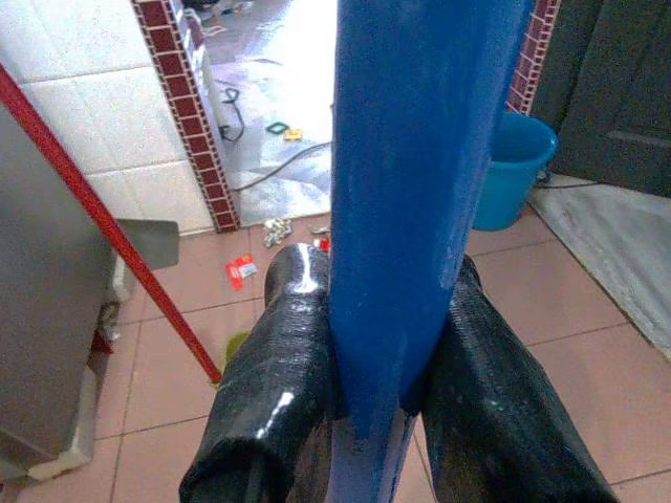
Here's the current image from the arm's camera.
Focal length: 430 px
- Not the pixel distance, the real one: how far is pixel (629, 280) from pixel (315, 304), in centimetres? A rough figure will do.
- ~120 centimetres
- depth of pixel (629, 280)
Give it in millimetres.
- ~1035 millimetres
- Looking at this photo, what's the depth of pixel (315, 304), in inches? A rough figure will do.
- ~3 inches
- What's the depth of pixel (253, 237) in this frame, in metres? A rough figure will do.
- ~1.23 metres
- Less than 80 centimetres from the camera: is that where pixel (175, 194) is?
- No
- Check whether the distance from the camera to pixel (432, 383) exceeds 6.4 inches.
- No
